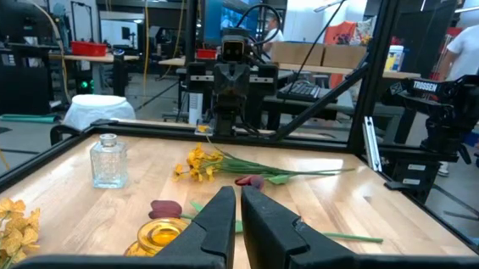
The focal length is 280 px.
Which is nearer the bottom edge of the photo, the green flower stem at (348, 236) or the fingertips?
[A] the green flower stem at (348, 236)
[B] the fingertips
[A] the green flower stem at (348, 236)
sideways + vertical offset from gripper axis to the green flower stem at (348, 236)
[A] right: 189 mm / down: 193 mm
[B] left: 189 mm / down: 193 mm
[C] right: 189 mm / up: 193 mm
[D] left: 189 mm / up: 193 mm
[A] right: 189 mm / down: 193 mm
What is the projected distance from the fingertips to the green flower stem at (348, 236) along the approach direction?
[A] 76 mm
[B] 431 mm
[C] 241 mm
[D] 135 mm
[C] 241 mm
